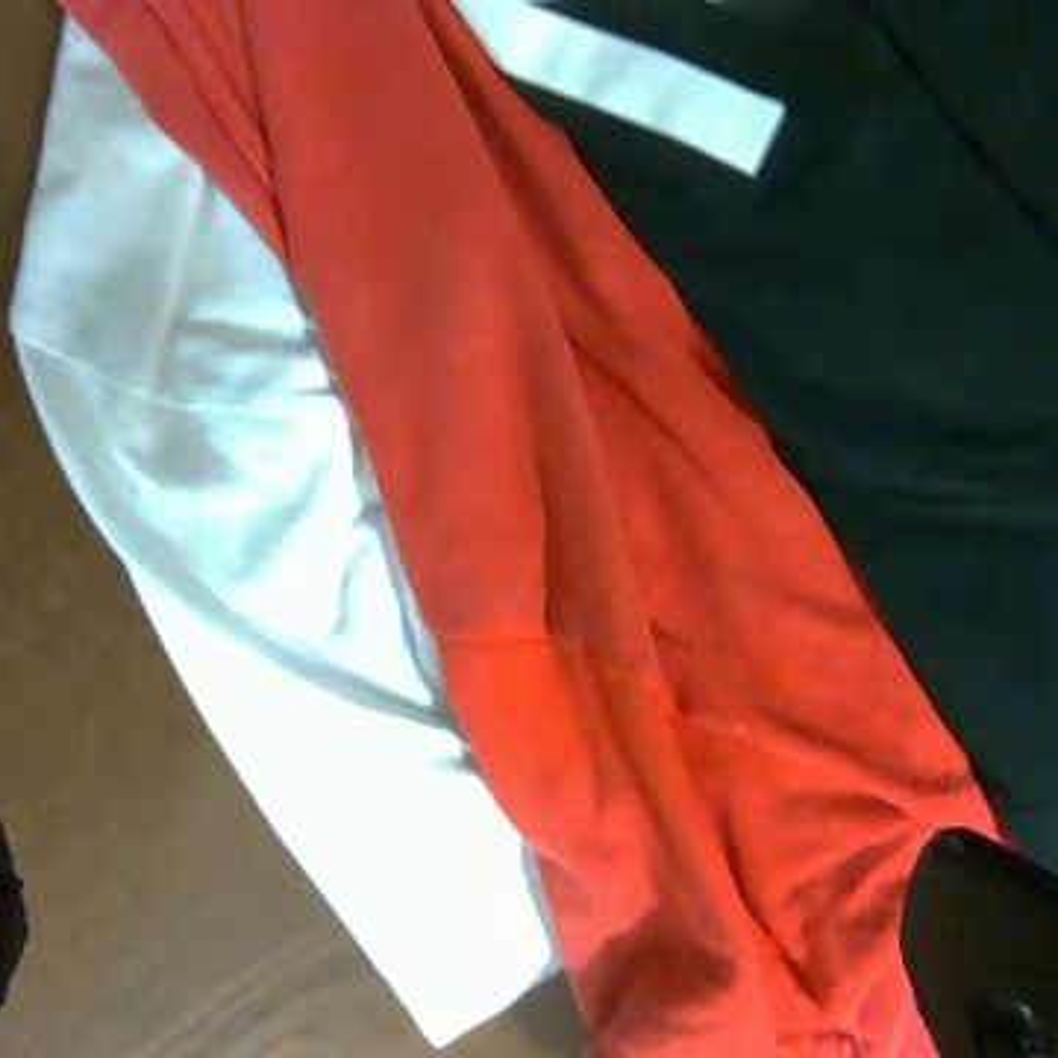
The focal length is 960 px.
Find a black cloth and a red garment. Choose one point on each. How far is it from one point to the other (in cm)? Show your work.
Black cloth: pixel (1041, 283), depth ≈ 19.8 cm
Red garment: pixel (721, 762), depth ≈ 22.6 cm
Gap across the image ≈ 12.3 cm
Depth gap = 22.6 - 19.8 = 2.8 cm
Total distance = √(gap across the image² + depth gap²) = √(12.3² + 2.8²) = 12.6 cm
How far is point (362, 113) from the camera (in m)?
0.21
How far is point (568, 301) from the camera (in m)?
0.22
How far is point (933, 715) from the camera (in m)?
0.22
